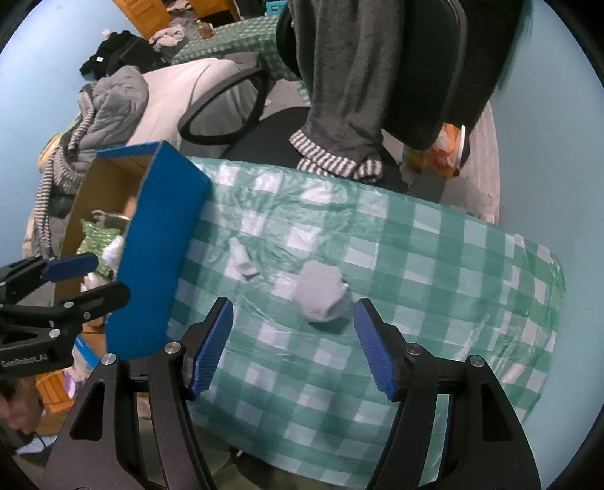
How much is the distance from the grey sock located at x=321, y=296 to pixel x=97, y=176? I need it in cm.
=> 43.6 centimetres
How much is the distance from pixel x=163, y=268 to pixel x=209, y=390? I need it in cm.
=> 17.6 centimetres
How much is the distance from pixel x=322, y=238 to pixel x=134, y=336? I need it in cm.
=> 26.6 centimetres
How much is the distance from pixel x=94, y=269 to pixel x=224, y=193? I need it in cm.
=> 20.6 centimetres
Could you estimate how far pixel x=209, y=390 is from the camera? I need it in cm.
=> 25.7 centimetres
